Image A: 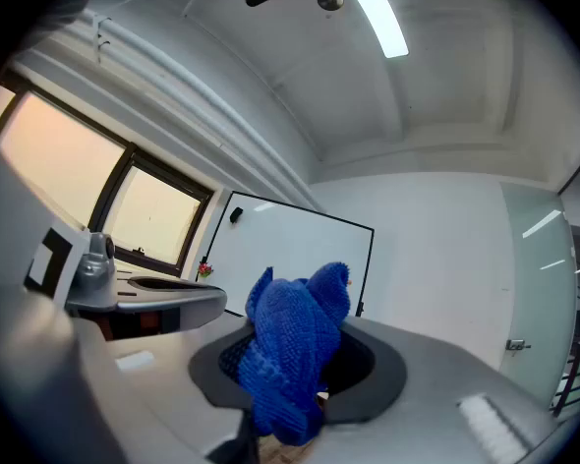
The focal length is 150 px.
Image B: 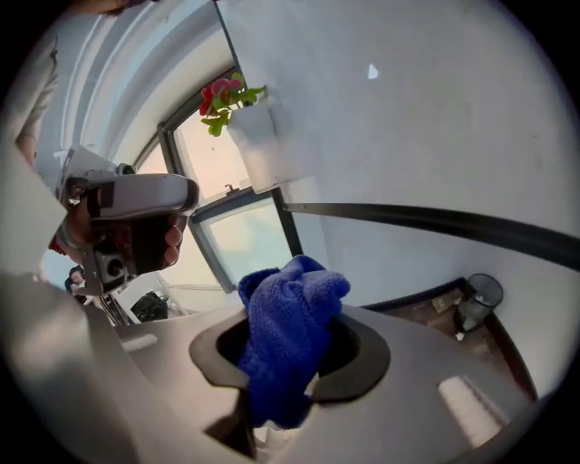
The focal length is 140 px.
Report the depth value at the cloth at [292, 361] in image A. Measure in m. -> Maybe 0.06 m.
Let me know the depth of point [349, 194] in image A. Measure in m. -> Close to 1.73 m.
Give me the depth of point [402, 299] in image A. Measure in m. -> The depth is 0.97 m.
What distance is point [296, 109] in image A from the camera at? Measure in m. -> Somewhere near 1.93 m.
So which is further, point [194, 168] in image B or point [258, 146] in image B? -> Point [194, 168] in image B, I'd say.
